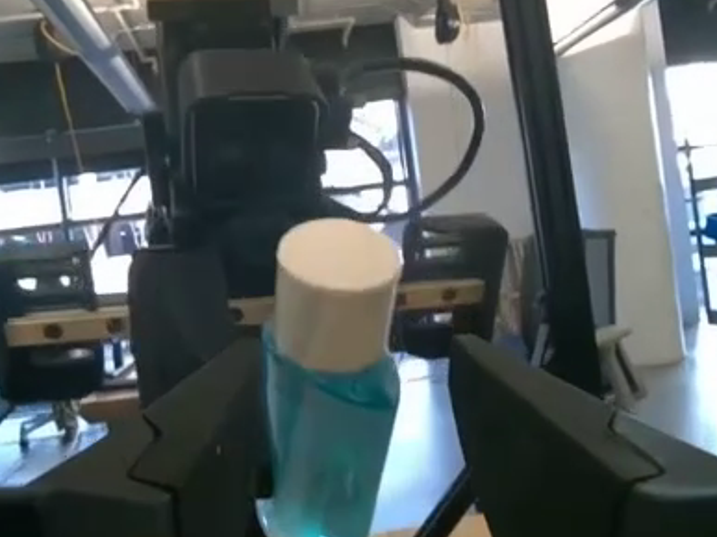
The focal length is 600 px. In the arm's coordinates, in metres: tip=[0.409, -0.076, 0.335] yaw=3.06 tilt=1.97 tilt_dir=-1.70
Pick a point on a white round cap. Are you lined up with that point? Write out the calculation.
White round cap: pixel (338, 258)
Spot straight below the gripper: (363, 352)
Gap right in the image ~ -0.003 m
Gap up in the image ~ 0.000 m
Image right, in the arm's axes = (cos(yaw), sin(yaw)) = (cos(3.06), sin(3.06)) = (-0.997, 0.082)
Image up, in the arm's axes = (-sin(yaw), cos(yaw)) = (-0.082, -0.997)
Move = gap right * image right + gap up * image up = -0.003 * (-0.997, 0.082) + 0.000 * (-0.082, -0.997) = (0.003, 0.000) m
New position = tip + move = (0.409, -0.076) + (0.003, 0.000) = (0.412, -0.076) m
Distance to move = sqrt(0.003**2 + 0.000**2) = 0.003 m
Lined up (within 0.02 m)? 0.003 < 0.02, so yes
